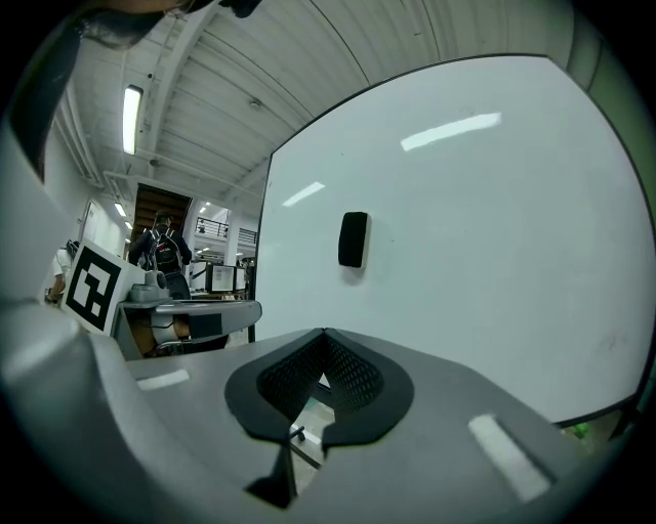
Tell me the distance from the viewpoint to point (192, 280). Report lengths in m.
~2.534 meters

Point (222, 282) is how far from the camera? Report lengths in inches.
~84.6 inches

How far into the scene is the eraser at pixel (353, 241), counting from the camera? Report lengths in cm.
~29.3 centimeters

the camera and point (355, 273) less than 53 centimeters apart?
yes

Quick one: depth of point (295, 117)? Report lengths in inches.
~50.1 inches

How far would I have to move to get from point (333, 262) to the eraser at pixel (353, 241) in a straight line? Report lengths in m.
~0.077 meters

